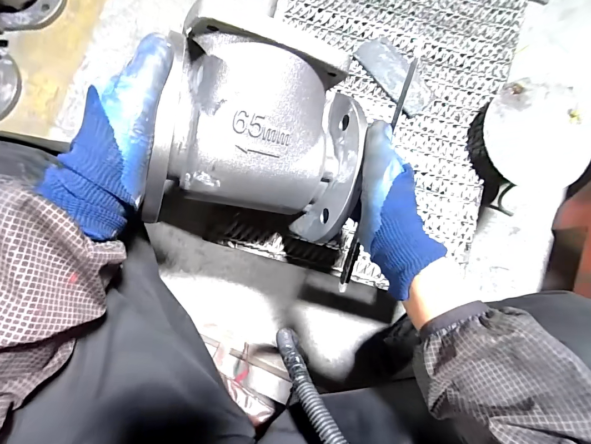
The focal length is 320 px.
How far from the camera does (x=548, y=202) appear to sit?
722mm

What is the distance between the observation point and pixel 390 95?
1.650 feet

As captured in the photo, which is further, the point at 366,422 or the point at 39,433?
the point at 366,422

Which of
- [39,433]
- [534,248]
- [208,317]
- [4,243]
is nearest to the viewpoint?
[4,243]

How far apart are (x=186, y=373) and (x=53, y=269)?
0.183 metres

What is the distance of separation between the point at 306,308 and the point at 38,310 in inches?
20.69

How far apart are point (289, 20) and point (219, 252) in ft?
1.433

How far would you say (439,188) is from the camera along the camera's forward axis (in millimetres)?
502

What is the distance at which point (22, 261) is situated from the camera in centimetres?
18.3

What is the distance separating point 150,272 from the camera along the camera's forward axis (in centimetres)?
34.8

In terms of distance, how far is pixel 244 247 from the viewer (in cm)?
47.1

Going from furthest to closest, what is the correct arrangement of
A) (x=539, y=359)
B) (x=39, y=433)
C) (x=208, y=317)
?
(x=208, y=317), (x=39, y=433), (x=539, y=359)

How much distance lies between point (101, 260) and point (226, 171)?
0.431 feet

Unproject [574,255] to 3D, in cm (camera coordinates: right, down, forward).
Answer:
(54.8, 6.5, 63.2)

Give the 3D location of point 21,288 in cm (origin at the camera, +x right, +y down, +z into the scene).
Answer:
(-15.5, 3.8, 18.2)

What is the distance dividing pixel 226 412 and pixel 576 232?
0.714m

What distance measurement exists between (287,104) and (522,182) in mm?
630

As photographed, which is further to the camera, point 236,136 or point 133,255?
point 133,255

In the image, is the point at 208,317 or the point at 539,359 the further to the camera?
the point at 208,317

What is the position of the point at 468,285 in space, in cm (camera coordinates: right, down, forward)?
(37.7, 13.9, 70.1)

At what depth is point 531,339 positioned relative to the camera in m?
0.206

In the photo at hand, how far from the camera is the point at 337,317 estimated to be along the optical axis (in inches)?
26.70

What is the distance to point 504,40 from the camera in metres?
0.516
